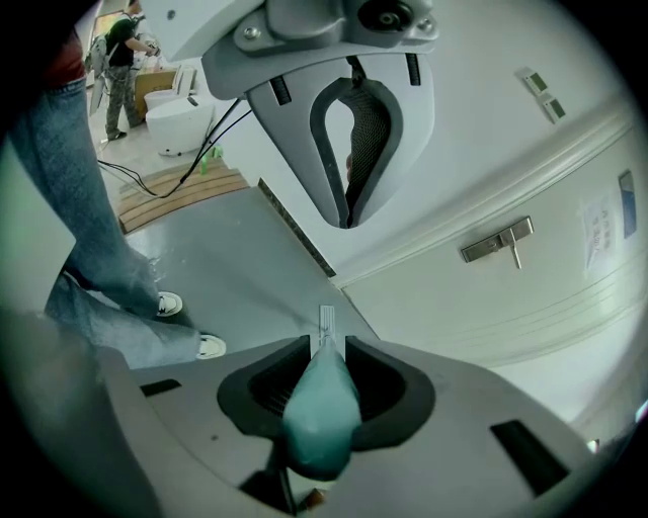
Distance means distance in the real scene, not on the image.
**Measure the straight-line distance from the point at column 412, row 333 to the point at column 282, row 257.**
About 115.7 centimetres

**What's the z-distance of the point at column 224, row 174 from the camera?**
About 120.7 centimetres

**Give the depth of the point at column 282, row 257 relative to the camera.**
About 109.6 centimetres

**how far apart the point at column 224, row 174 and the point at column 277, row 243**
About 94.1 centimetres

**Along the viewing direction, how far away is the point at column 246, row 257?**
About 94.4 centimetres

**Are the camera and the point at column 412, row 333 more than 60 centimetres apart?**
Yes

